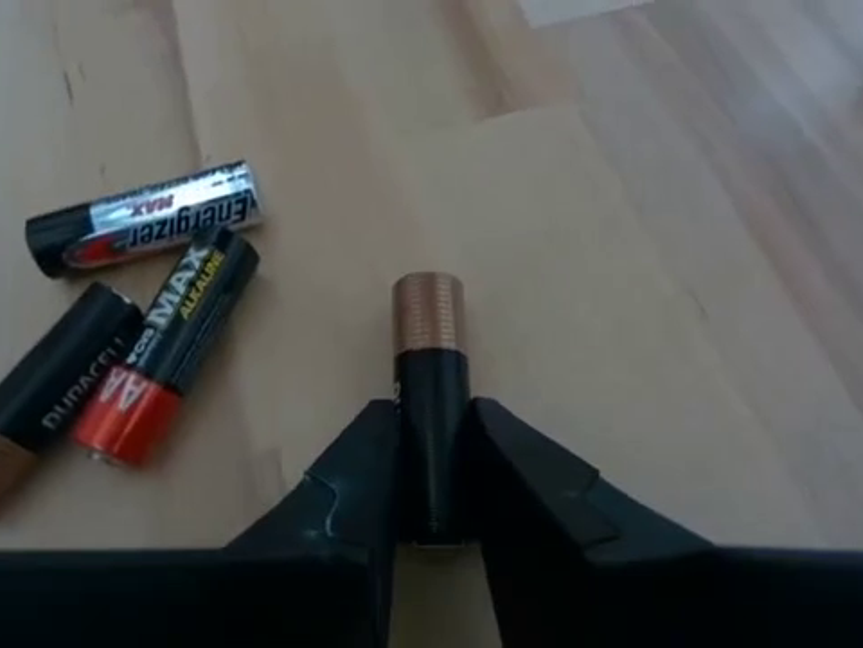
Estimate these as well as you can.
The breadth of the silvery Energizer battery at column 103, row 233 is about 0.011m.
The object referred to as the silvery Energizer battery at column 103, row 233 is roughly 0.040m long.
